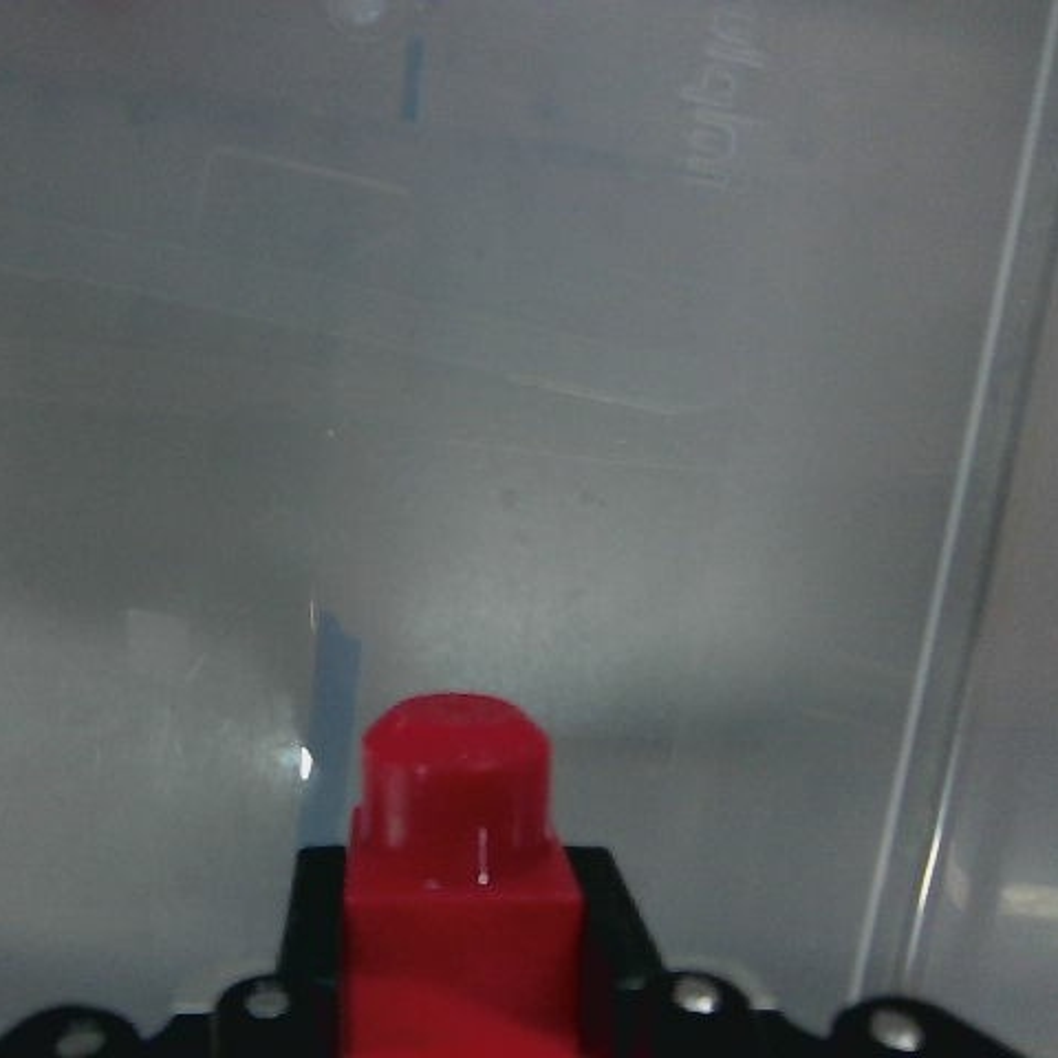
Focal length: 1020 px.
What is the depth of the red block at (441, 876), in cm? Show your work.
Actual size ≈ 3.1 cm
Opposite edges: (347, 874), (574, 879)
Size in the image = √((574 − 347)² + (879 − 874)²) = 227 px
Distance = focal length × actual size / size in the image = 1020 × 3.1 / 227 = 13.9 cm
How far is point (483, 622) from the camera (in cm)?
22.9
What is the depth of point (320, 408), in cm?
21.9
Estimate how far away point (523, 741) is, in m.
0.14
